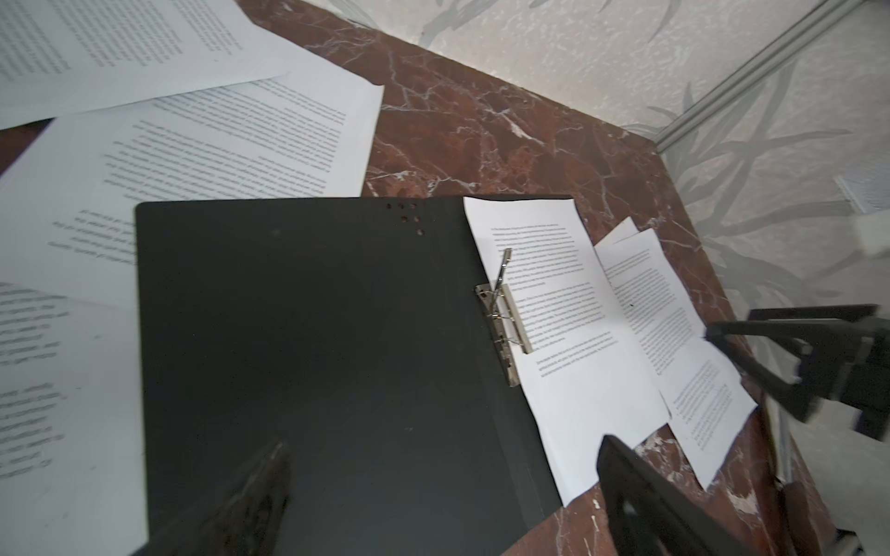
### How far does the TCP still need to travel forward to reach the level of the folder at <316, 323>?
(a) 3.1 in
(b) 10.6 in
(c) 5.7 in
(c) 5.7 in

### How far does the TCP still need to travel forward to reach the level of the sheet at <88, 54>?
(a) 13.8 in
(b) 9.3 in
(b) 9.3 in

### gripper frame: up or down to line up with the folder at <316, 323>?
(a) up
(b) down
(b) down

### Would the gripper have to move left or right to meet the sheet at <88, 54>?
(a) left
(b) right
(a) left

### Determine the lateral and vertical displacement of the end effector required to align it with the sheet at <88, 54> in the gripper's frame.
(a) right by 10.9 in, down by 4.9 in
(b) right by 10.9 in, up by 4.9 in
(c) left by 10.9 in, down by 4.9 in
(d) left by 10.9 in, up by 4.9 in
(d) left by 10.9 in, up by 4.9 in

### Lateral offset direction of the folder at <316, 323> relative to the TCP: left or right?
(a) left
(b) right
(a) left

